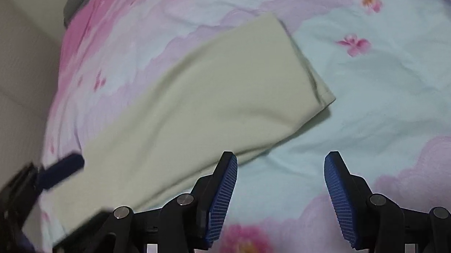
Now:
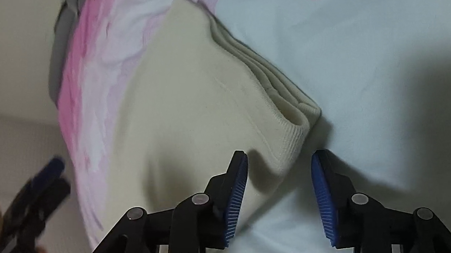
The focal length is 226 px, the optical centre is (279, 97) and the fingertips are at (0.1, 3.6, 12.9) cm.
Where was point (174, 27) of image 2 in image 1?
[262, 28]
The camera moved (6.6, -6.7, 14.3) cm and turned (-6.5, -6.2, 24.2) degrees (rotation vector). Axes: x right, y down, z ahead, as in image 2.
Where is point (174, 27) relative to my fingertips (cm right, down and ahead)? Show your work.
Match in image 1: (262, 28)
Lens distortion: too large to triangulate
Depth ~ 20.7 cm
Right of the camera ~ -10.8 cm
Down from the camera ~ -7.2 cm
Offset = (right, down, depth) - fingertips = (-10.8, -7.2, 20.7) - (0.1, 3.6, 12.9) = (-10.9, -10.8, 7.8) cm
If I closed now, would that point be between the fingertips? no
